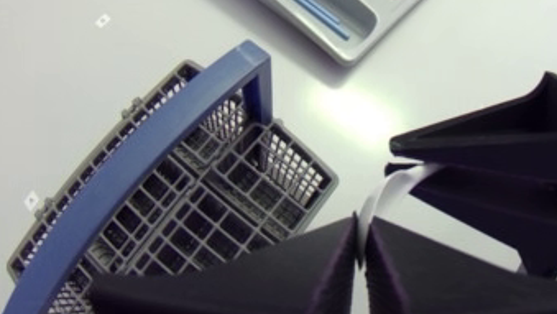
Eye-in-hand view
- the basket seen at 163,214 depth (from camera): 9 inches
- straight-line distance the blue handle seen at 78,240 to the basket seen at 163,214: 4 inches
- camera-to-blue handle seen at 78,240 distance: 5 inches
- farther target (pixel 128,235, pixel 503,230): pixel 128,235
